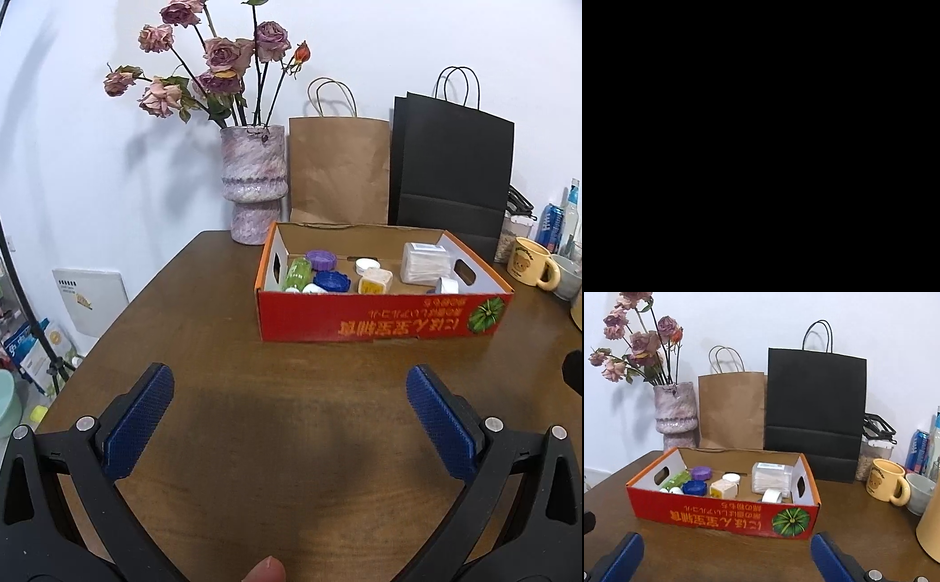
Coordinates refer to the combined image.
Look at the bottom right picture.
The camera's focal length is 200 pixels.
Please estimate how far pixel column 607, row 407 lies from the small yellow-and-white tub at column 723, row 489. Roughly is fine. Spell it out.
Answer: seventy-two centimetres
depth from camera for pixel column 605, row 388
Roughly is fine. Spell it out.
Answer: sixty-six centimetres
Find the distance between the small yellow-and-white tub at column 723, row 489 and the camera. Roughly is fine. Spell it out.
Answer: thirty-seven centimetres
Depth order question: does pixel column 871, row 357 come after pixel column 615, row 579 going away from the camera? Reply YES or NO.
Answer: YES
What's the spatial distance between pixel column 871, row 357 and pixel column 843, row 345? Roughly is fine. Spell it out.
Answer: nine centimetres
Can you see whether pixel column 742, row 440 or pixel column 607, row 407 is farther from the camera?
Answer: pixel column 607, row 407
